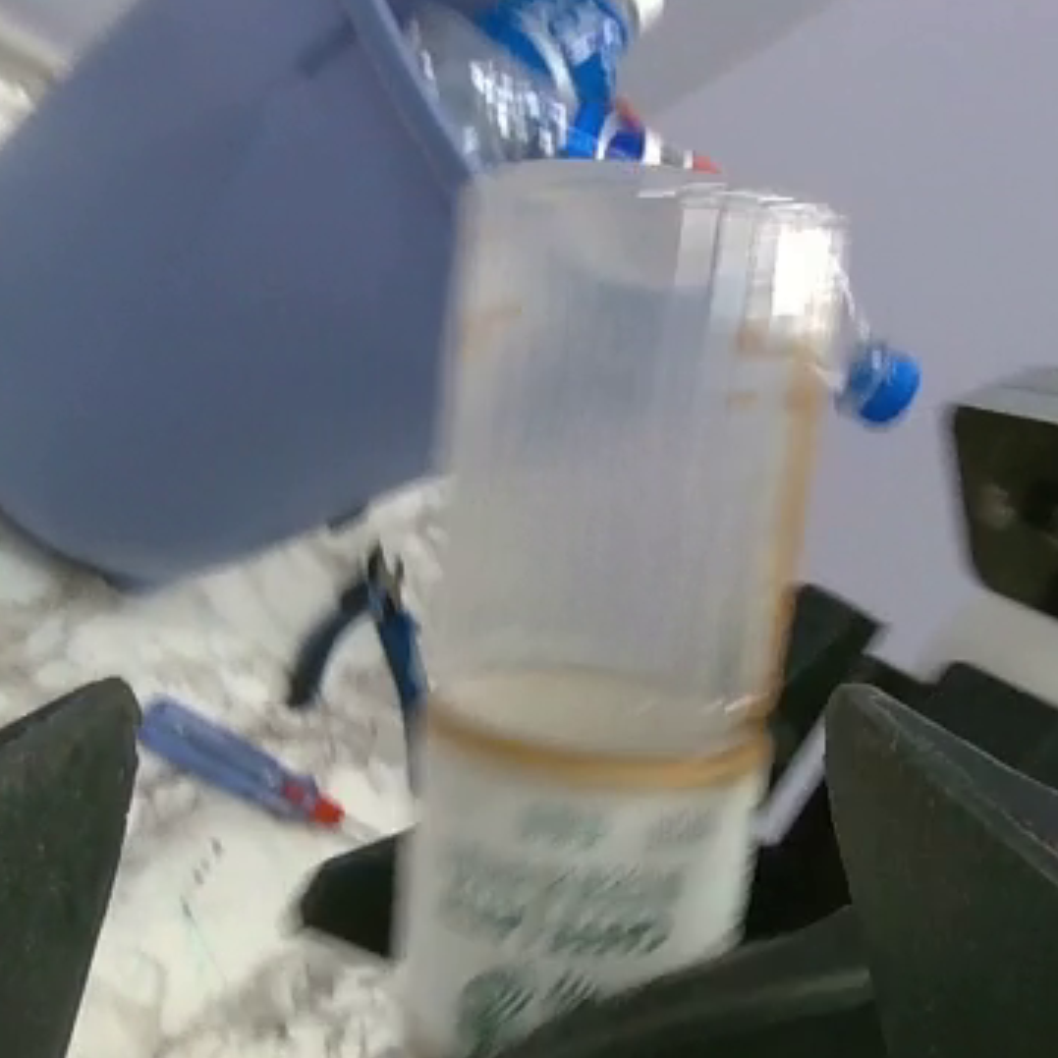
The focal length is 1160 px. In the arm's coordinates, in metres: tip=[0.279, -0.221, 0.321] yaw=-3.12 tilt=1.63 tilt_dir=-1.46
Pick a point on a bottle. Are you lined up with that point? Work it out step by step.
Bottle: pixel (570, 27)
Where the gripper would land, going straight down: left of the image
Error right in the image ≈ 0.056 m
Error up in the image ≈ 0.400 m
Image right, in the arm's axes = (cos(yaw), sin(yaw)) = (cos(-3.12), sin(-3.12)) = (-1.000, -0.022)
Image up, in the arm's axes = (-sin(yaw), cos(yaw)) = (0.022, -1.000)
Move = error right × image right + error up × image up = 0.056 × (-1.000, -0.022) + 0.400 × (0.022, -1.000) = (-0.047, -0.401) m
New position = tip + move = (0.279, -0.221) + (-0.047, -0.401) = (0.232, -0.622) m
Length of the move = √((-0.047)² + (-0.401)²) = 0.404 m
Lined up (within 0.02 m)? 0.404 ≥ 0.02, so no
